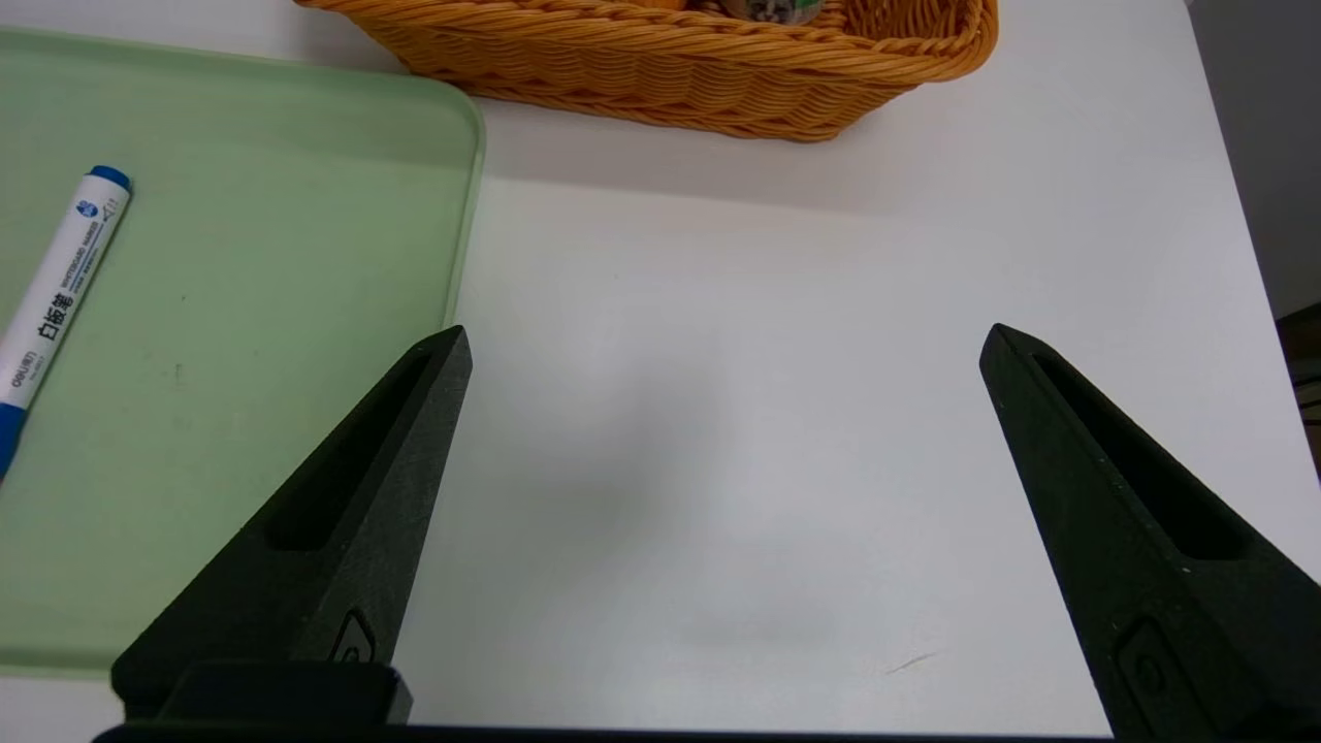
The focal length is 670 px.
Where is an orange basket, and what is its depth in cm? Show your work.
Pixel: (672, 68)
Edge pixels: (411, 70), (972, 70)
Apparent span = 972 - 411 = 561 px
Physical span: about 25.5 cm
Depth = focal length * physical span / apparent span = 670 * 25.5 / 561 = 30.5 cm
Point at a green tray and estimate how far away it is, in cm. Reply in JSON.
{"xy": [277, 277], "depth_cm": 29.2}
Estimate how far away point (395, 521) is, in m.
0.086
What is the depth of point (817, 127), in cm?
33.0
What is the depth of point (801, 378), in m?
0.302
